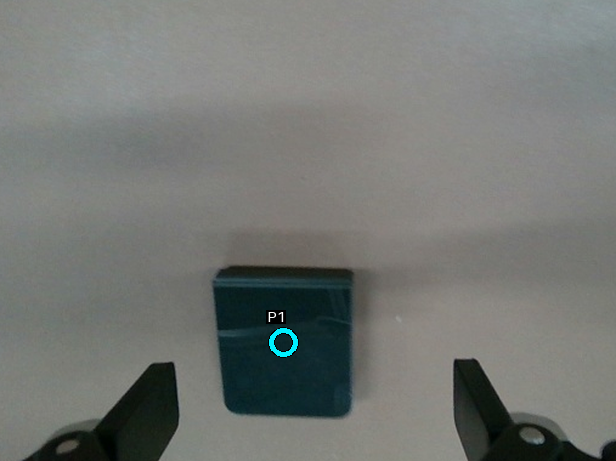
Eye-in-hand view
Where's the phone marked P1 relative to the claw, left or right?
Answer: left
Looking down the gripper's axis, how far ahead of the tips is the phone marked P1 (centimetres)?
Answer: 7.4 cm
